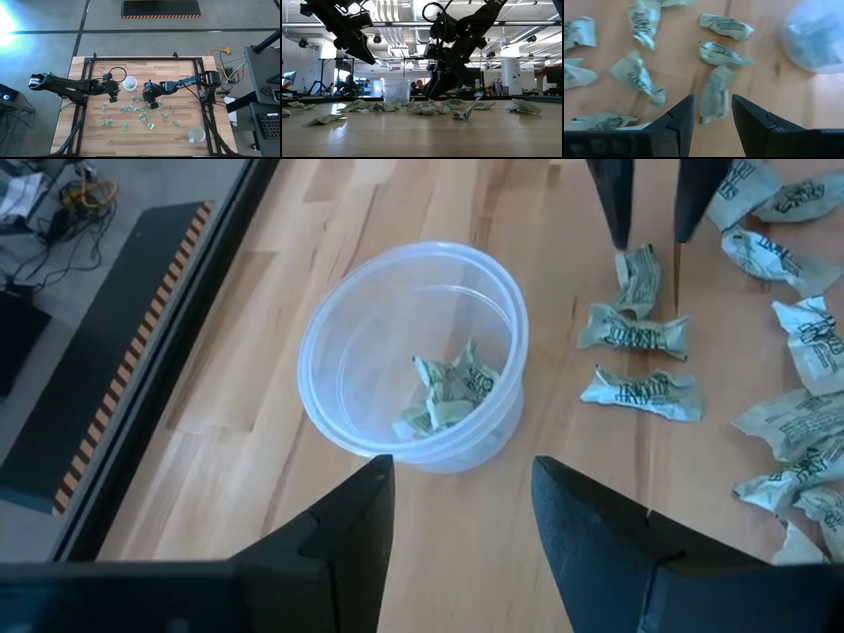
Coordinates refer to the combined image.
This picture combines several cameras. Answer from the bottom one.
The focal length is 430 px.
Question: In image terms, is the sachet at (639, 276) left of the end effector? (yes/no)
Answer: No

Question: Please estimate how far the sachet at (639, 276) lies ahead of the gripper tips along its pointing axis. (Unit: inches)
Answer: Looks like 6.1 inches.

